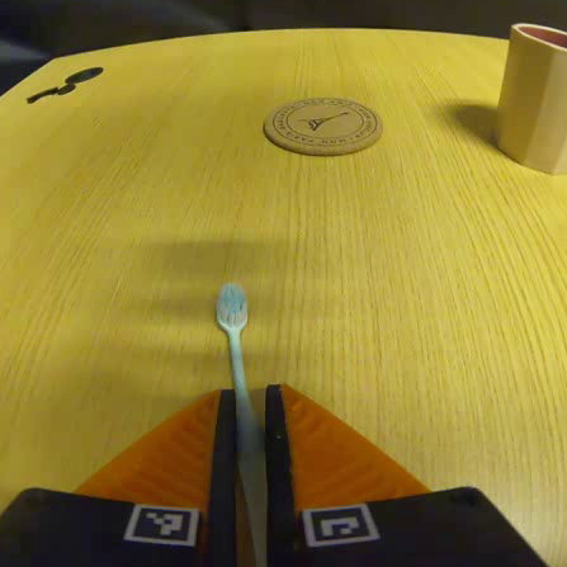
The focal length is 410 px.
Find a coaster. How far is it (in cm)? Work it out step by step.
Pixel: (322, 126)
Edges: (263, 127), (381, 127)
Apparent span = 381 - 263 = 118 px
Actual span ≈ 8.9 cm
Distance from the camera = focal length * actual span / apparent span = 410 * 8.9 / 118 = 30.9 cm
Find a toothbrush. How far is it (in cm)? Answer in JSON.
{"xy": [235, 320], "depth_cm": 17.4}
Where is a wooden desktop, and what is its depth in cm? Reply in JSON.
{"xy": [51, 269], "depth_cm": 21.5}
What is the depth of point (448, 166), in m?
0.247
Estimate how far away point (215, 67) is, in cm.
41.6
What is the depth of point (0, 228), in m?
0.249
